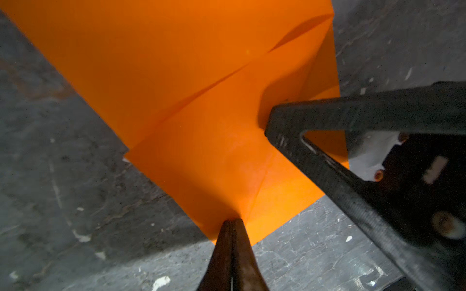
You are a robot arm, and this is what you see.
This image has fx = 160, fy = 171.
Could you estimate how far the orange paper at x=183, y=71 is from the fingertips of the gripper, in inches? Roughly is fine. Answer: 3
